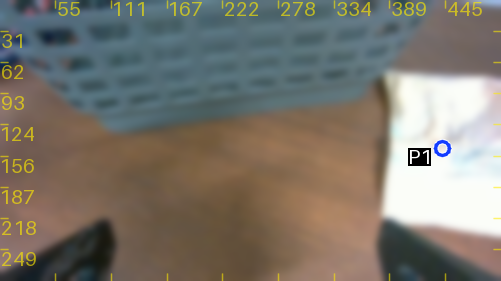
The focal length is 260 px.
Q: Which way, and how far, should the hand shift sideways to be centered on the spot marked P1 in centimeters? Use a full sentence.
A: With respect to the gripper tips, the lateral displacement of the spot marked P1 is 17.2 cm to the right.
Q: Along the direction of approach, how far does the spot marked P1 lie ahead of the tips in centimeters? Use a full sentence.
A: In the pointing direction, the distance still to close between the jaws and the spot marked P1 is 13.0 cm.
